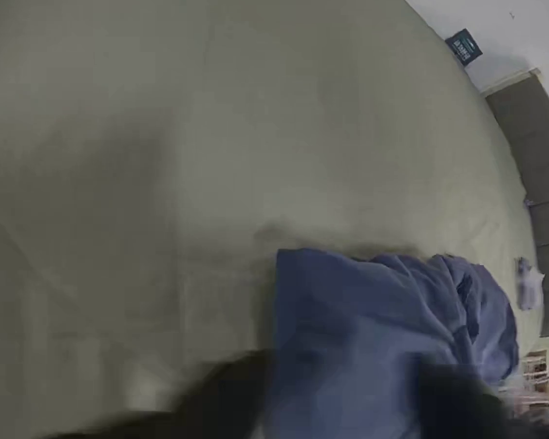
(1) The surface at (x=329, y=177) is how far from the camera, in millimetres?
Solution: The z-distance from the camera to the surface at (x=329, y=177) is 203 mm.
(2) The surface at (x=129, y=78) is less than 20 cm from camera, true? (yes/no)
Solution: Yes
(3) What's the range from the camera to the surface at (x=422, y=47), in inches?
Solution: Along the camera's viewing axis, the surface at (x=422, y=47) is 20.9 in out.
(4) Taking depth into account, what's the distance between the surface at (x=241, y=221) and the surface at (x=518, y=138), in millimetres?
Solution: The distance from the surface at (x=241, y=221) to the surface at (x=518, y=138) is 1224 mm.
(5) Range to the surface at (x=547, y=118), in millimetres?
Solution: Looking through the camera, the surface at (x=547, y=118) is about 686 mm away.
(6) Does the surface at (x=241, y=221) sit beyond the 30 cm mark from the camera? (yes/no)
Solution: No
